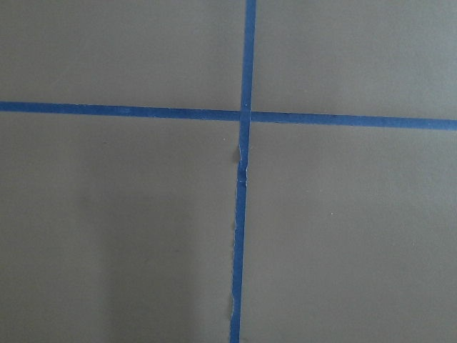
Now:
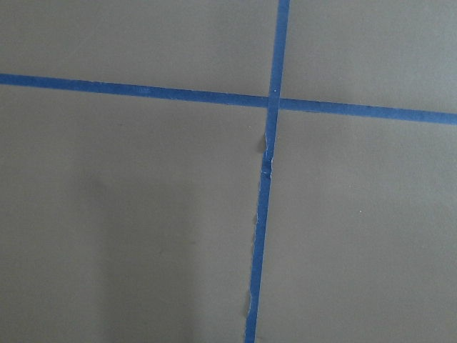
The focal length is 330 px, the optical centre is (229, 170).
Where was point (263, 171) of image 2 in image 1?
[239, 180]
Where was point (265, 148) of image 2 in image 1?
[239, 158]
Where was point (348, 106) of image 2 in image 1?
[315, 115]
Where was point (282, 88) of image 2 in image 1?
[252, 103]
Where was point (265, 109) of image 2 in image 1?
[238, 122]
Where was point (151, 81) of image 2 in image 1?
[131, 102]
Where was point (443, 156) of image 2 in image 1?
[406, 158]
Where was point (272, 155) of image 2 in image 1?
[246, 164]
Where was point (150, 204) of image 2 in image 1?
[134, 216]
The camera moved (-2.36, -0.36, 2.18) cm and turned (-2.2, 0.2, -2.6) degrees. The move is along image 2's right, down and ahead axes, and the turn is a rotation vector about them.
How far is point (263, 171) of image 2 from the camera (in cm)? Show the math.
Same point in image 1: (239, 180)
Lens distortion: small
With the camera's turn undone = (239, 180) rotated by (2.2, -0.2, 2.6) degrees = (238, 168)
Shift in x = 238 − 263 = -25 px
Pixels from centre = 238 − 229 = 9 px
Depth = (focal length × move right − pixels from centre × move ahead) ÷ shift = (330 × (-2.36) − 9 × 2.18) ÷ (-25) = (-778.8 − 19.62) ÷ (-25) = -798.42 ÷ (-25) = 31.9 cm
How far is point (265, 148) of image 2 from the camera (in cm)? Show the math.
Same point in image 1: (239, 158)
Lens distortion: small
With the camera's turn undone = (239, 158) rotated by (2.2, -0.2, 2.6) degrees = (239, 146)
Shift in x = 239 − 265 = -26 px
Pixels from centre = 239 − 229 = 10 px
Depth = (focal length × move right − pixels from centre × move ahead) ÷ shift = (330 × (-2.36) − 10 × 2.18) ÷ (-26) = (-778.8 − 21.8) ÷ (-26) = -800.6 ÷ (-26) = 30.8 cm
